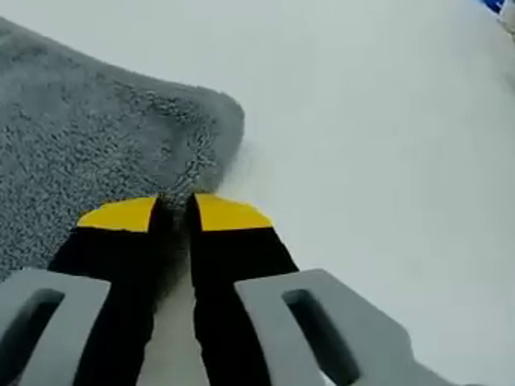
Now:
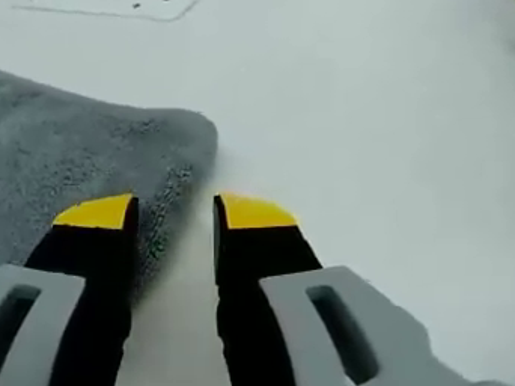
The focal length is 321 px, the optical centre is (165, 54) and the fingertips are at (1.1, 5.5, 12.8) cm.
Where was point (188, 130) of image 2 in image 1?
[214, 113]
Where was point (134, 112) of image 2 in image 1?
[154, 84]
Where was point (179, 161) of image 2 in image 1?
[204, 148]
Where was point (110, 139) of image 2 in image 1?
[128, 114]
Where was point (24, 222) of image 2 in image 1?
[30, 201]
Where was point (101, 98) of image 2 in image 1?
[116, 64]
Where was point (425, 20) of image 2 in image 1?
[430, 42]
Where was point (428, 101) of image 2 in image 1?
[427, 120]
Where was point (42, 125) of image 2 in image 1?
[48, 88]
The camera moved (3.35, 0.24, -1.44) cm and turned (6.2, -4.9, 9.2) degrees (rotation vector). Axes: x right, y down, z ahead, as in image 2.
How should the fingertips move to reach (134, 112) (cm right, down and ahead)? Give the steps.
Match in image 1: (154, 84)
Lens distortion: small
Without the rotation = (154, 84) rotated by (-6.2, 4.9, -9.2) degrees = (189, 119)
Shift in x = 189 − 134 = 55 px
Pixels from centre = 189 − 165 = 24 px
Depth = (focal length × move right − pixels from centre × move ahead) / shift = (321 × 3.35 − 24 × (-1.44)) / 55 = (1075.35 − (-34.56)) / 55 = 1109.91 / 55 = 20.2 cm
Right of the camera = (x − centre x) × depth / focal length = (134 − 165) × 20.2 / 321 = -2.0 cm
Down from the camera = (y − centre y) × depth / focal length = (112 − 54) × 20.2 / 321 = 3.6 cm
Offset = (right, down, depth) − fingertips = (-2.0, 3.6, 20.2) − (1.1, 5.5, 12.8) = (-3.1, -1.9, 7.4) cm
Is that point where the fingertips would close? no
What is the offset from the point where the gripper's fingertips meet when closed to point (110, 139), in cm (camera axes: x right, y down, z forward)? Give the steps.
Match in image 1: (128, 114)
Lens distortion: small
Without the rotation = (128, 114) rotated by (-6.2, 4.9, -9.2) degrees = (168, 153)
Shift in x = 168 − 110 = 58 px
Pixels from centre = 168 − 165 = 3 px
Depth = (focal length × move right − pixels from centre × move ahead) / shift = (321 × 3.35 − 3 × (-1.44)) / 58 = (1075.35 − (-4.32)) / 58 = 1079.67 / 58 = 18.6 cm
Right of the camera ≈ -3.3 cm
Down from the camera ≈ 5.1 cm
Offset = (right, down, depth) − fingertips = (-3.3, 5.1, 18.6) − (1.1, 5.5, 12.8) = (-4.4, -0.4, 5.8) cm
Is that point where the fingertips would close? no
